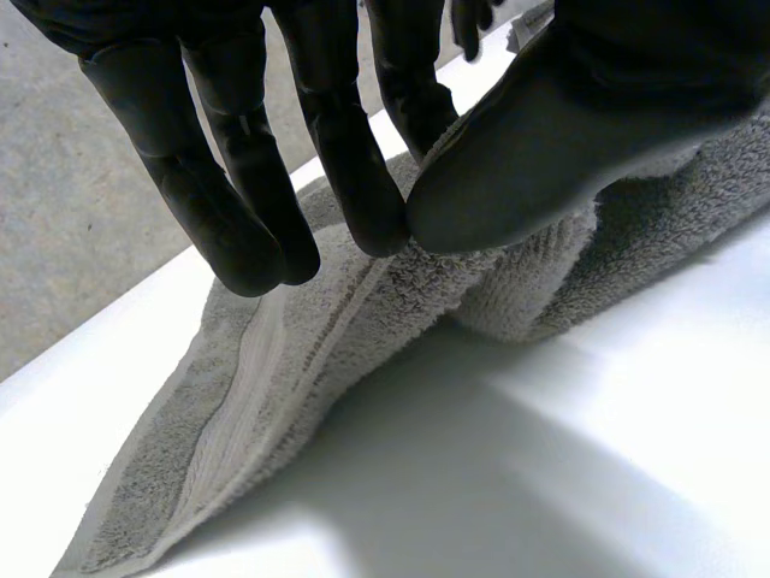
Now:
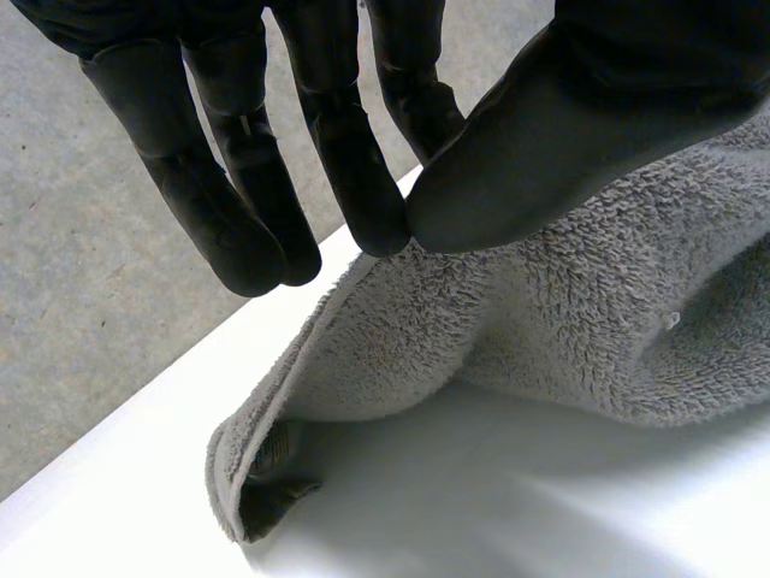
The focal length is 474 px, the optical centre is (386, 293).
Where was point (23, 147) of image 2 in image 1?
[5, 45]
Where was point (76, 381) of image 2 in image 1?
[64, 280]
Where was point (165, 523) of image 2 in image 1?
[137, 390]
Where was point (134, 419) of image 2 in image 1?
[118, 316]
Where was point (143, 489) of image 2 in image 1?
[121, 367]
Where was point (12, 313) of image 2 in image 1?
[2, 211]
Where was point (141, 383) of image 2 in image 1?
[126, 287]
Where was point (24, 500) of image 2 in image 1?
[19, 381]
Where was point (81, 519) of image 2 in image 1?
[67, 392]
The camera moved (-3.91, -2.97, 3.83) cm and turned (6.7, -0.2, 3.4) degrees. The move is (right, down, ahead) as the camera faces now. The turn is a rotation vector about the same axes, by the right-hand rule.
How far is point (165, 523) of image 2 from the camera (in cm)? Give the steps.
Match in image 1: (137, 390)
Lens distortion: small
With the camera's turn undone = (137, 390) rotated by (-6.7, 0.2, -3.4) degrees = (139, 464)
Shift in y = 464 - 523 = -59 px
Pixels from centre = 464 - 293 = 171 px
Depth = (focal length * move down - pixels from centre * move ahead) / shift = (474 * (-2.97) - 171 * 3.83) / (-59) = (-1407.78 - 654.93) / (-59) = -2062.71 / (-59) = 35.0 cm
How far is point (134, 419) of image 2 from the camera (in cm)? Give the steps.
Match in image 1: (118, 316)
Lens distortion: small
With the camera's turn undone = (118, 316) rotated by (-6.7, 0.2, -3.4) degrees = (120, 388)
Shift in y = 388 - 419 = -31 px
Pixels from centre = 388 - 293 = 95 px
Depth = (focal length * move down - pixels from centre * move ahead) / shift = (474 * (-2.97) - 95 * 3.83) / (-31) = (-1407.78 - 363.85) / (-31) = -1771.63 / (-31) = 57.1 cm
